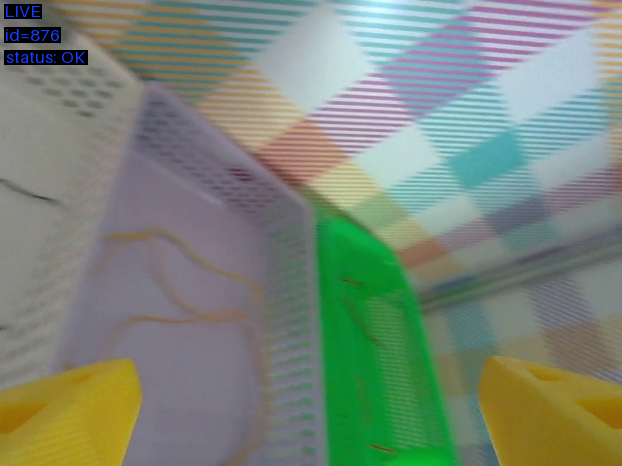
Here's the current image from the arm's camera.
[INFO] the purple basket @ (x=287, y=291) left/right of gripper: left
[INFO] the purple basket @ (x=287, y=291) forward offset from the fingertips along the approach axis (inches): 12.6
